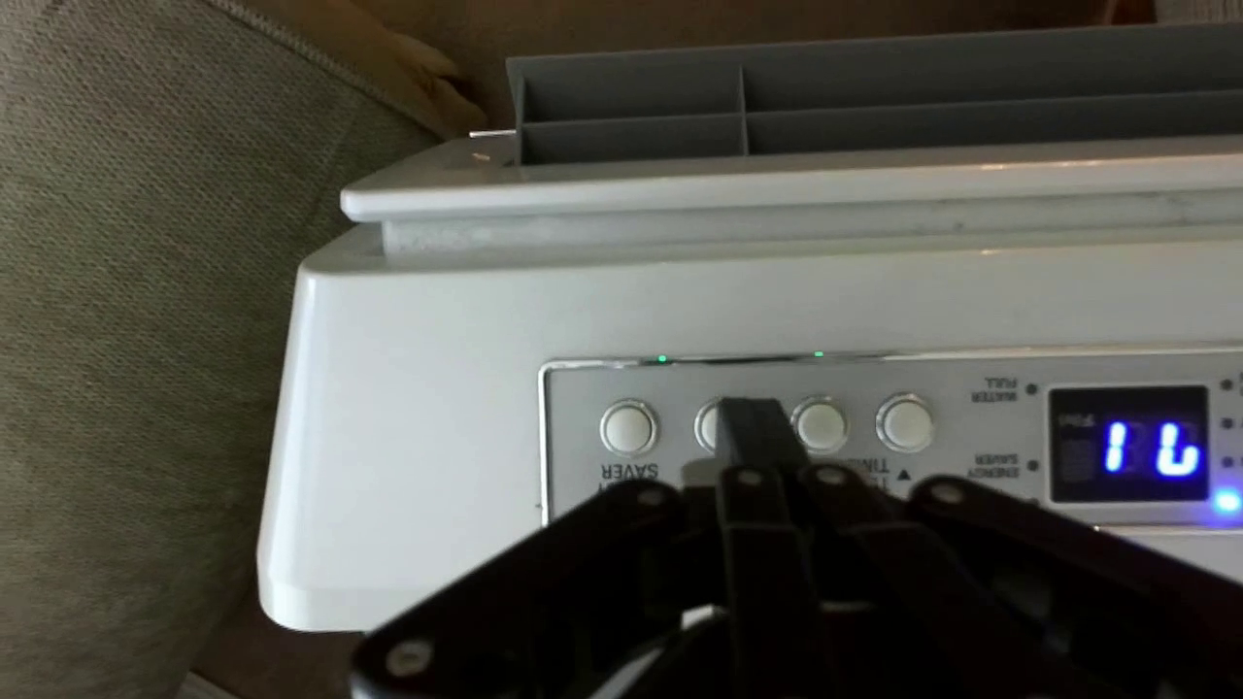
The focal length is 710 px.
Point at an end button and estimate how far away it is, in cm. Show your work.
Location: (628, 429)
Edges: (599, 428), (656, 428)
Apparent size = 656 - 599 = 57 px
Physical size ≈ 1.6 cm
Distance from the camera = focal length * physical size / apparent size = 710 * 1.6 / 57 = 19.9 cm
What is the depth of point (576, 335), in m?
0.196
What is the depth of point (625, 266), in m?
0.193
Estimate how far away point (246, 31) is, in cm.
30.9
